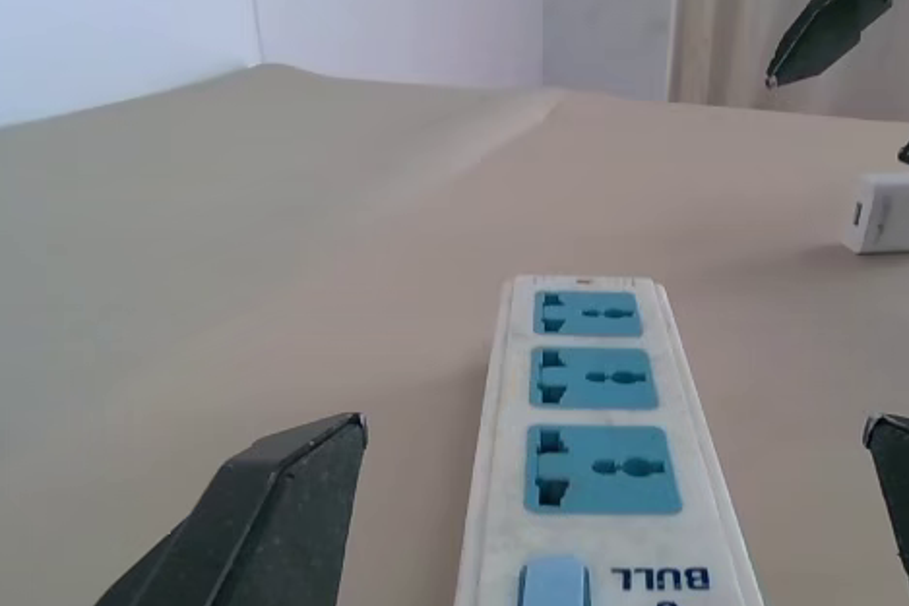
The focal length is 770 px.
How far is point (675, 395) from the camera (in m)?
0.190
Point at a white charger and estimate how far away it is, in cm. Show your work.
Pixel: (902, 213)
Edge pixels: (899, 173), (899, 252)
Size in the image = 252 − 173 = 79 px
Physical size ≈ 3.8 cm
Distance = focal length × physical size ÷ size in the image = 770 × 3.8 ÷ 79 = 37.0 cm
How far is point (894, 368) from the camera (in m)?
0.279
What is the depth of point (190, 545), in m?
0.067
